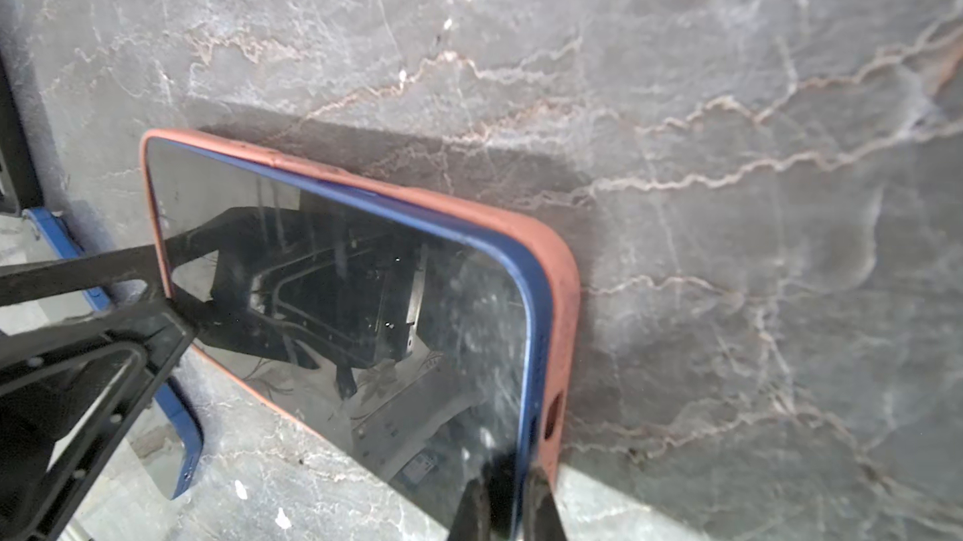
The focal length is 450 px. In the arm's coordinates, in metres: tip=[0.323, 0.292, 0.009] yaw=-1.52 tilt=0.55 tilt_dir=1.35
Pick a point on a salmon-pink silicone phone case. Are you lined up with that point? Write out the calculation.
Salmon-pink silicone phone case: pixel (563, 291)
Spot straight below the gripper: (537, 451)
Offset right in the image ≈ 0.008 m
Offset up in the image ≈ 0.044 m
Image right, in the arm's axes = (cos(yaw), sin(yaw)) = (cos(-1.52), sin(-1.52)) = (0.051, -0.999)
Image up, in the arm's axes = (-sin(yaw), cos(yaw)) = (0.999, 0.051)
Move = offset right * image right + offset up * image up = 0.008 * (0.051, -0.999) + 0.044 * (0.999, 0.051) = (0.044, -0.006) m
New position = tip + move = (0.323, 0.292) + (0.044, -0.006) = (0.367, 0.286) m
Length of the move = sqrt(0.044^2 + (-0.006)^2) = 0.044 m
Lined up (within 0.02 m)? 0.044 >= 0.02, so no
